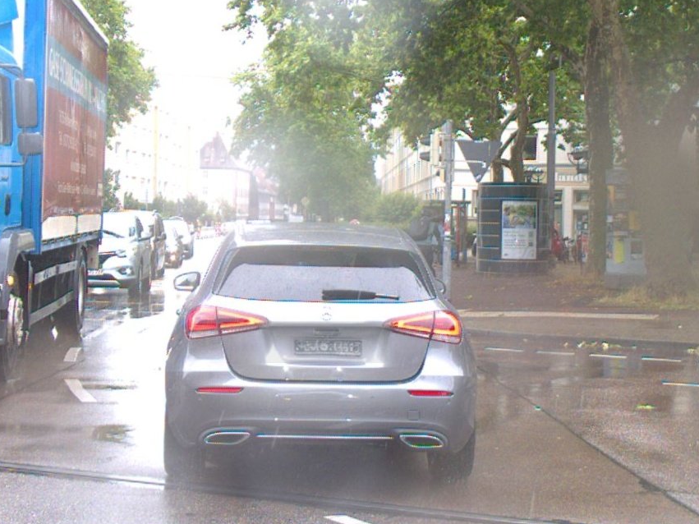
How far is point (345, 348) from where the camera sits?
7.01 metres

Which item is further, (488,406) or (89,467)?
(89,467)

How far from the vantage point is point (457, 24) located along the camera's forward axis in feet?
142

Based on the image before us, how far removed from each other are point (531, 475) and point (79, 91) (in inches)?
359

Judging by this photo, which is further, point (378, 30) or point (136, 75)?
point (136, 75)

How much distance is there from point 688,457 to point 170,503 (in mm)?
3689

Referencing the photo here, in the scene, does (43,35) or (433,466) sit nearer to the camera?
(433,466)

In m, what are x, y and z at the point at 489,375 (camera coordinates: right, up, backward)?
(0.73, -0.57, -6.97)

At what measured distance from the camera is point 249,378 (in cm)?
693

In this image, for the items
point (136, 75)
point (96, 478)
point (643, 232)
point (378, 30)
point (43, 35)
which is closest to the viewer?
point (96, 478)

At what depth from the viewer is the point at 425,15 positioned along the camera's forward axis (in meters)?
41.0

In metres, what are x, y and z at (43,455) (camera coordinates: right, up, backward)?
(-1.85, -1.11, -8.02)

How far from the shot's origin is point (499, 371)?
6999 mm

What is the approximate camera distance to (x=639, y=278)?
31.6m

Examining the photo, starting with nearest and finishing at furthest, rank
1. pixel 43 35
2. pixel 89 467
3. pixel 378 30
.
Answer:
pixel 89 467 → pixel 43 35 → pixel 378 30

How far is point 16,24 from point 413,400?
7.42 metres

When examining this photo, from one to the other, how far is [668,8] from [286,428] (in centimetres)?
2845

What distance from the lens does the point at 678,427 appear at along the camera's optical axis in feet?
33.8

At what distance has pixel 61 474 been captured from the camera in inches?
302

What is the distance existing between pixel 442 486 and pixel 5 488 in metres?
2.33

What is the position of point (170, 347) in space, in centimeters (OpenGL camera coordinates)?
(-92, -42, -686)

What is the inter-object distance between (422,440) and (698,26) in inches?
1137

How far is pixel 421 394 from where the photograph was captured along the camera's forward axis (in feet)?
22.4
